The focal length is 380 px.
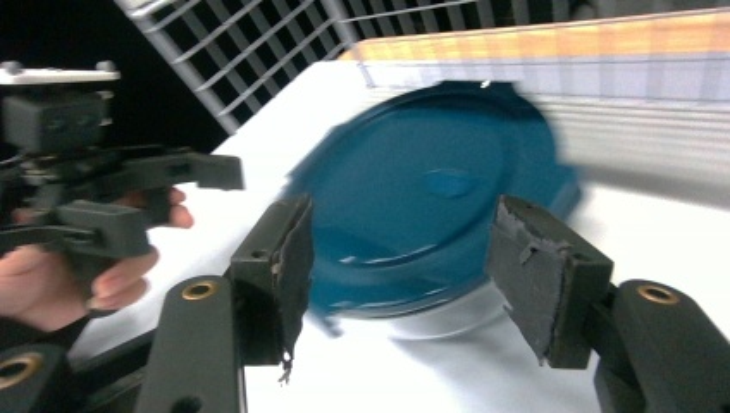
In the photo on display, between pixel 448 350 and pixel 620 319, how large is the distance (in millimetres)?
147

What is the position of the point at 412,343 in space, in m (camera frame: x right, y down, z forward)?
(0.027, 0.078, 0.212)

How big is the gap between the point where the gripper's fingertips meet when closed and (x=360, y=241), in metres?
0.080

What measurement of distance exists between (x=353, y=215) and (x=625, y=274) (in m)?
0.134

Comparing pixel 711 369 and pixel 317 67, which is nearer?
pixel 711 369

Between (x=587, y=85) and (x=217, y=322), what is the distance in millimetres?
303

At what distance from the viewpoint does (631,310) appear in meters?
0.063

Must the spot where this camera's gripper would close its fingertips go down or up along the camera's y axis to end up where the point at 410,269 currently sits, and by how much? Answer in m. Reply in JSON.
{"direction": "down", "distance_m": 0.022}

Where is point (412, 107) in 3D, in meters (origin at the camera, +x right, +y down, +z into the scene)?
(0.031, -0.063, 0.239)

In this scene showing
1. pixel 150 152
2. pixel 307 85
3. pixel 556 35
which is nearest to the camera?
pixel 150 152

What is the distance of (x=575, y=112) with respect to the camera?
0.256 m

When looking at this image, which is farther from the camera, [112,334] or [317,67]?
[317,67]

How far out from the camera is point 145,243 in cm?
17.6

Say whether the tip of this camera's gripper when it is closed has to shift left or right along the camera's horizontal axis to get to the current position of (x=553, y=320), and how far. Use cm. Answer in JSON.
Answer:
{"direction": "right", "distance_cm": 3.0}

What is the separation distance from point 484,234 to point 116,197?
0.768ft

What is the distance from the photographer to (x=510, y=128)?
0.199m

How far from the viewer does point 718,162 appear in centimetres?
18.8

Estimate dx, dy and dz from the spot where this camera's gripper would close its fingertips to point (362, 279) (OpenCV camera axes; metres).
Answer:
(-0.010, 0.027, 0.061)

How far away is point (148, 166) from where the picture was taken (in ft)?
0.823

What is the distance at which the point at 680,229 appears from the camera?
17.5 centimetres

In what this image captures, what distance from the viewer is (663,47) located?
27.1 centimetres

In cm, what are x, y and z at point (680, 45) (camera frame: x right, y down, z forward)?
(22.8, -11.6, 26.8)

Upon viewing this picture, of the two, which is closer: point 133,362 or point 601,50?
point 133,362

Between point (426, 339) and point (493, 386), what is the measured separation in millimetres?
42

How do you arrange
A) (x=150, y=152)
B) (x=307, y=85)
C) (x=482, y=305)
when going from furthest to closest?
(x=307, y=85), (x=150, y=152), (x=482, y=305)

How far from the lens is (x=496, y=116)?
207mm

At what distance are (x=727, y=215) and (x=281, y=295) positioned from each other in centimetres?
20.6
